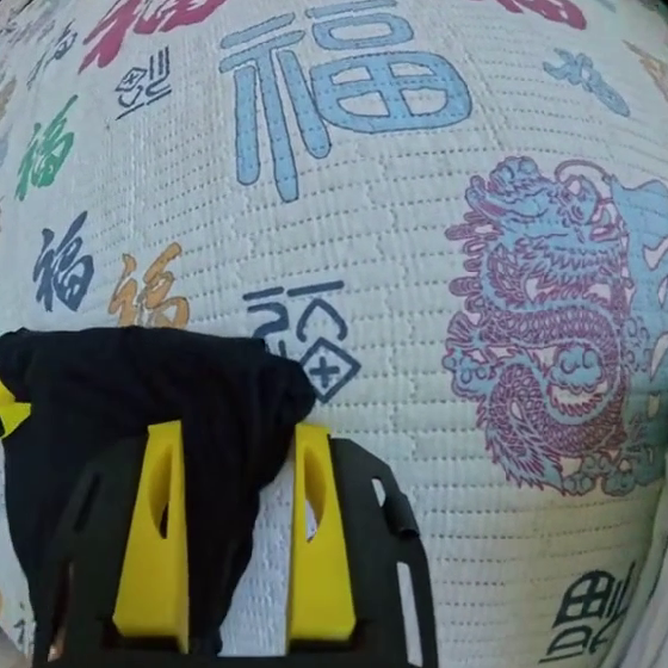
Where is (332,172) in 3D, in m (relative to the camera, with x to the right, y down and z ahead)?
(0.003, -0.092, 0.189)

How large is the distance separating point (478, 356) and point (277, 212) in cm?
13.1

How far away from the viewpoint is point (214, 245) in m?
0.198

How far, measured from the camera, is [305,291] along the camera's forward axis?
18.5cm

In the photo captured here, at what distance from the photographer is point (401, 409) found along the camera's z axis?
0.560ft

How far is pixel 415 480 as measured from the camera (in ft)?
0.543

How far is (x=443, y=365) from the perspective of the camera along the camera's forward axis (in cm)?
16.9

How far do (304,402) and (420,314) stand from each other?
0.242 feet

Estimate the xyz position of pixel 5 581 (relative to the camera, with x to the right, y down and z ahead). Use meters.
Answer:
(-0.484, 0.348, 0.236)

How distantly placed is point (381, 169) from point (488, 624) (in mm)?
265

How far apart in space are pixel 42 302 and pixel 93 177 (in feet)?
0.398

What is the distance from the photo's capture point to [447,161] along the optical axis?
18.0cm

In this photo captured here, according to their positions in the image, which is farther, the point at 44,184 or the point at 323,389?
the point at 44,184

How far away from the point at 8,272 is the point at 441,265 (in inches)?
15.56

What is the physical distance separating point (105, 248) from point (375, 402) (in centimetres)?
22.0

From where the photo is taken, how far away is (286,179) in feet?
0.636

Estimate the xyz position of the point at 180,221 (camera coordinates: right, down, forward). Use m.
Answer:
(-0.094, -0.079, 0.205)

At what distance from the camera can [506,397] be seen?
16.3cm

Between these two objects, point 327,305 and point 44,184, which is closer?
point 327,305

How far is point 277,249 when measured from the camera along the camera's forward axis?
0.191m
